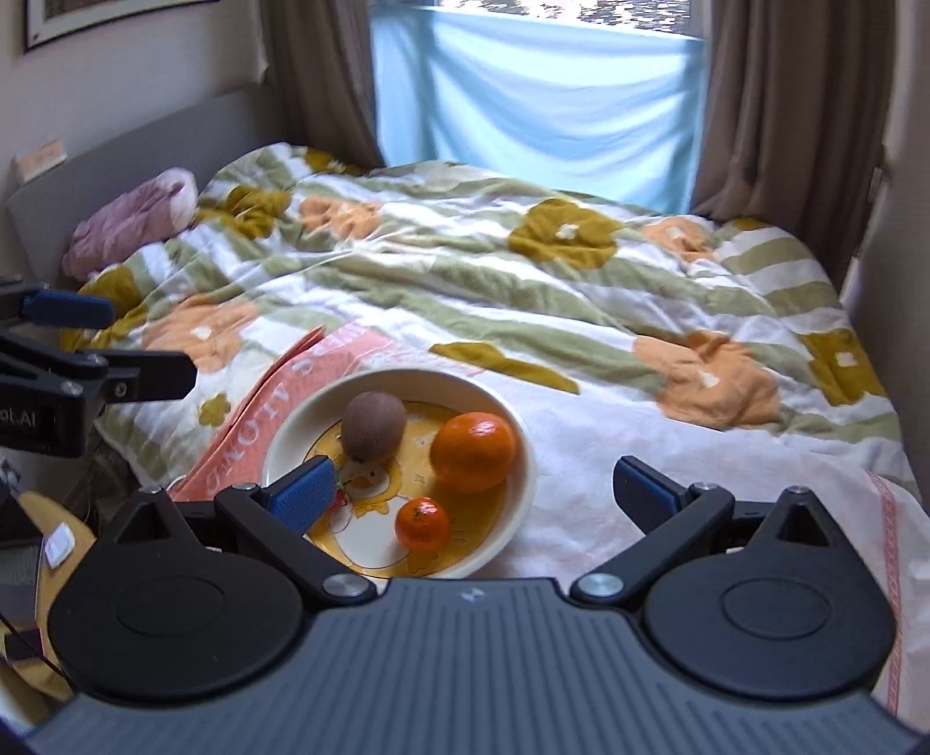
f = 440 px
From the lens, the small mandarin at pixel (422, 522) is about 0.260 m away.
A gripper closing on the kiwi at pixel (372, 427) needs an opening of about 0.048 m.
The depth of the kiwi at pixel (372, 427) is 0.314 m.
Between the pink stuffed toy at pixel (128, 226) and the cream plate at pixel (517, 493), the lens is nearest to the cream plate.
